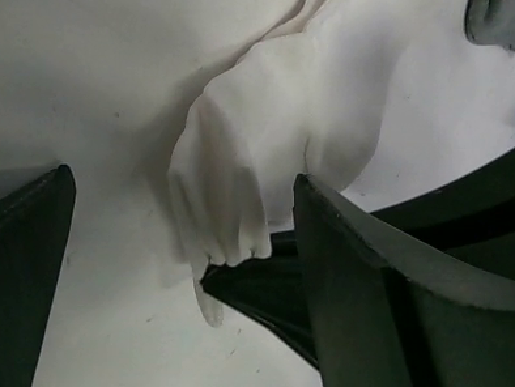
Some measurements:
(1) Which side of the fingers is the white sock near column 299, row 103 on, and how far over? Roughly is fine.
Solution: 5 centimeters to the right
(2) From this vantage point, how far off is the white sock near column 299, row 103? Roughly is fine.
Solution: 23 centimeters
